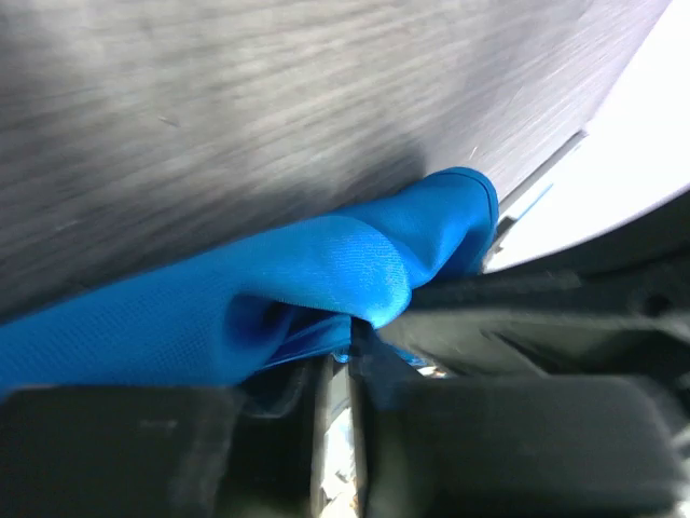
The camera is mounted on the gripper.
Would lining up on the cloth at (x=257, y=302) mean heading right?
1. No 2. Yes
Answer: 1.
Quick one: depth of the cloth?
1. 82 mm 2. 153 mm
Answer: 1.
